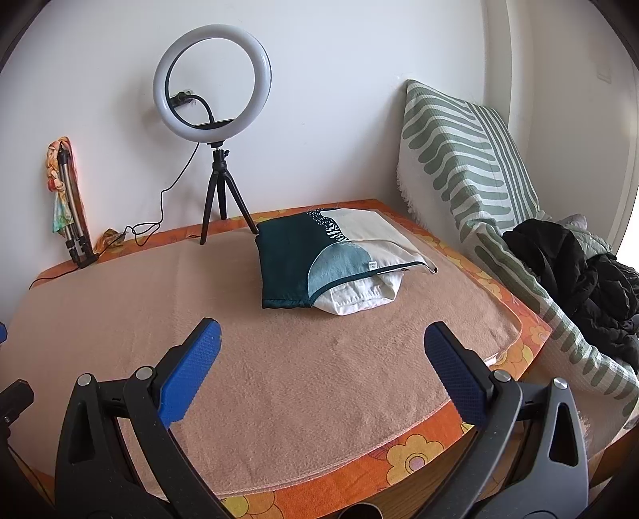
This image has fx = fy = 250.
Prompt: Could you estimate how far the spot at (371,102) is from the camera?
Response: The spot at (371,102) sits 61.4 cm from the camera.

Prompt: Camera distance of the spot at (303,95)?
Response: Seen from the camera, the spot at (303,95) lies at a depth of 53.2 cm.

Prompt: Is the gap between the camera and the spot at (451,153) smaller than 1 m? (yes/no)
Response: yes

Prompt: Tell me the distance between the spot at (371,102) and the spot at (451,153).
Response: Going straight from the spot at (371,102) to the spot at (451,153) covers 27.7 cm.

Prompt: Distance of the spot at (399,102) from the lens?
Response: In this image, the depth of the spot at (399,102) is roughly 64.2 cm.

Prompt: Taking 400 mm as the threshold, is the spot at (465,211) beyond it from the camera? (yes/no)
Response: yes

